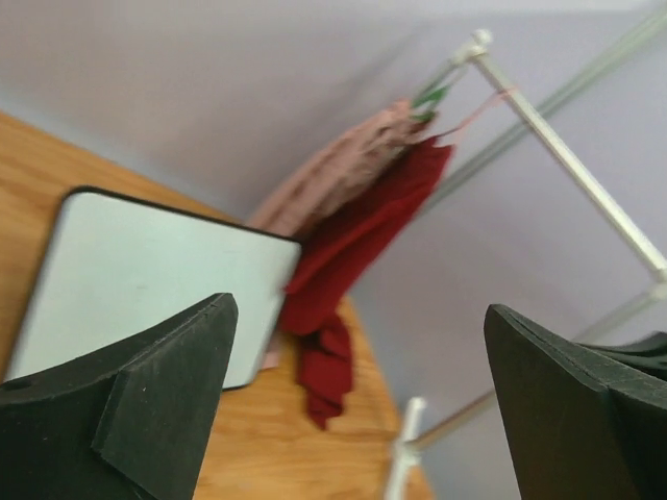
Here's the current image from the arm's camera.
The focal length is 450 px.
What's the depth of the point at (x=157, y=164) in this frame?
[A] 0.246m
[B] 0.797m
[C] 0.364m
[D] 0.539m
[B]

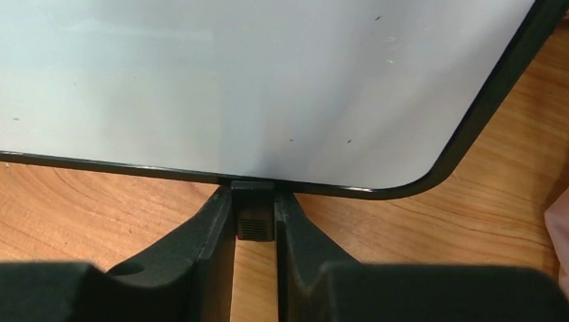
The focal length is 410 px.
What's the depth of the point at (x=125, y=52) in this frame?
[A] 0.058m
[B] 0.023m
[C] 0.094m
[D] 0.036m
[C]

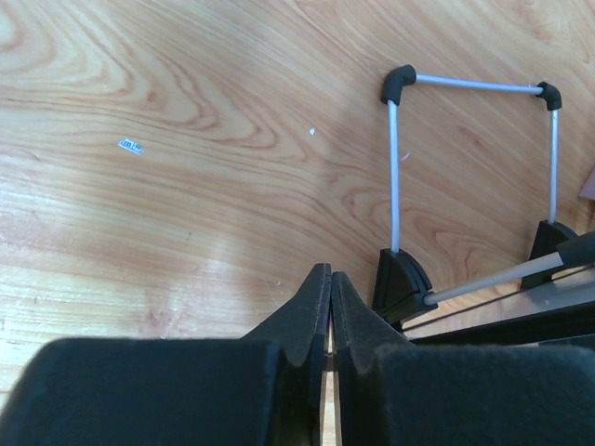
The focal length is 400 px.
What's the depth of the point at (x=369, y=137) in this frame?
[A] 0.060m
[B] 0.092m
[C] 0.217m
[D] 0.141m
[C]

